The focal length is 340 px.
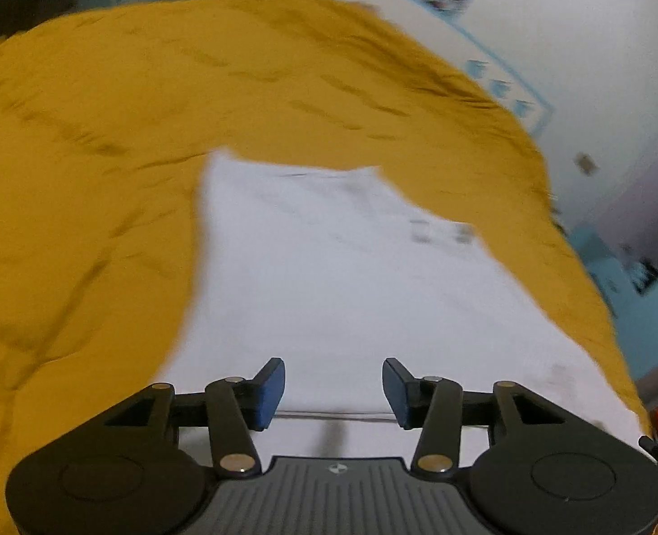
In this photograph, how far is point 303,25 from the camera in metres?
1.089

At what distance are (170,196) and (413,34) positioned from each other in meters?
1.840

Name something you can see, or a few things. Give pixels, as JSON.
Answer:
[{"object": "wrinkled mustard-yellow sheet", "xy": [110, 165]}, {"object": "pale wall", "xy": [606, 52]}]

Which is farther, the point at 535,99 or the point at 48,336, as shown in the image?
the point at 535,99

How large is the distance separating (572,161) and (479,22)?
3.391 feet

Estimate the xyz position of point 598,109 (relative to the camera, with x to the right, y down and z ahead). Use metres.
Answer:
(1.605, -0.989, 1.387)

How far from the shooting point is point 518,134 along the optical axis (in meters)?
1.455

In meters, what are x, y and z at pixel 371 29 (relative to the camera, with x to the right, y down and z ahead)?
(0.181, -1.079, 1.242)

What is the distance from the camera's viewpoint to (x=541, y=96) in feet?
4.909

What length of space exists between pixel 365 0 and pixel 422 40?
0.384 metres

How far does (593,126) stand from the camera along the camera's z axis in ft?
4.817

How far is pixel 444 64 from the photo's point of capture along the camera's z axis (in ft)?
4.369

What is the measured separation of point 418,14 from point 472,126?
0.764 meters

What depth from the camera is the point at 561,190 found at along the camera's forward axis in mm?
1832

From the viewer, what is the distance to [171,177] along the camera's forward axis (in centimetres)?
24.6

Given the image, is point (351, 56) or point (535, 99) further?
point (535, 99)

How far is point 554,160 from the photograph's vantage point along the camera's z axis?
1721mm

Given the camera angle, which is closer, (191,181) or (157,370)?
(157,370)
